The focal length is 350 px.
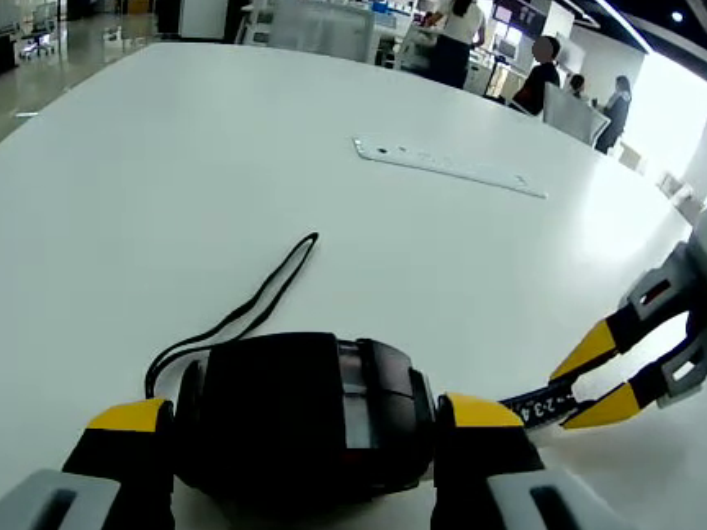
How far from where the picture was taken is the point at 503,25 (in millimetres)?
2663

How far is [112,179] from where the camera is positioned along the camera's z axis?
0.768 feet

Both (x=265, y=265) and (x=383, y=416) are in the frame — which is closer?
(x=383, y=416)

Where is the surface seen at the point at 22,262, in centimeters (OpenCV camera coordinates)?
(-22.0, 0.3, 15.1)

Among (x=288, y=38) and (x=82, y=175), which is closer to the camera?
(x=82, y=175)

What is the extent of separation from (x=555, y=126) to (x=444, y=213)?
129.0cm

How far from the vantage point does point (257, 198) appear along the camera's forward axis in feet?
0.868

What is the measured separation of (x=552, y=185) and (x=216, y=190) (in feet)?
1.700

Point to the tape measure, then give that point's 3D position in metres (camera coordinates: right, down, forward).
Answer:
(301, 411), at (-0.013, 0.038, 0.083)

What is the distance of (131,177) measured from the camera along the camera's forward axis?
242 mm

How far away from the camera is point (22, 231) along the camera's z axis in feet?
0.545

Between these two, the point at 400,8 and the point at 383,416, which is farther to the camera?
the point at 400,8

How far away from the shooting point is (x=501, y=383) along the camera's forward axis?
19.7cm

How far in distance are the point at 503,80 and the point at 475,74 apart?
0.765 meters

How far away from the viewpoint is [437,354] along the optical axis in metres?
0.202

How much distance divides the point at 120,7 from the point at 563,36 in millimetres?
6678

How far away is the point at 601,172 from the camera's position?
0.777 meters

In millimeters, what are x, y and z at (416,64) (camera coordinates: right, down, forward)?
(610, -1784, 2696)
